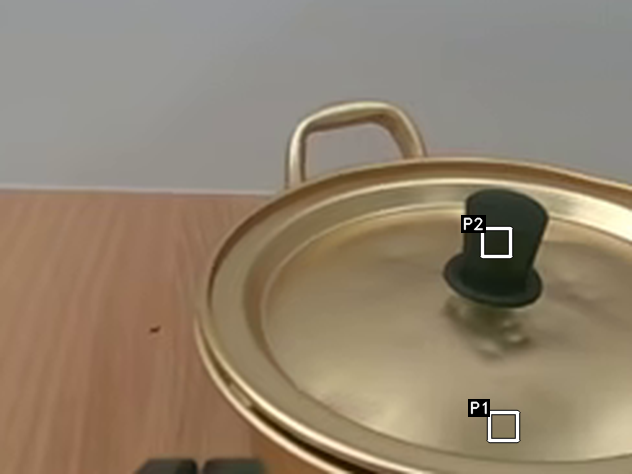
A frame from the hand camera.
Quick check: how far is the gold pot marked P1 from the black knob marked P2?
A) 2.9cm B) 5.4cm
B) 5.4cm
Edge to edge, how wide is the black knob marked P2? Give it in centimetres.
2.1cm
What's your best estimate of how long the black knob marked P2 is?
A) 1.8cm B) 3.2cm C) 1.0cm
B) 3.2cm
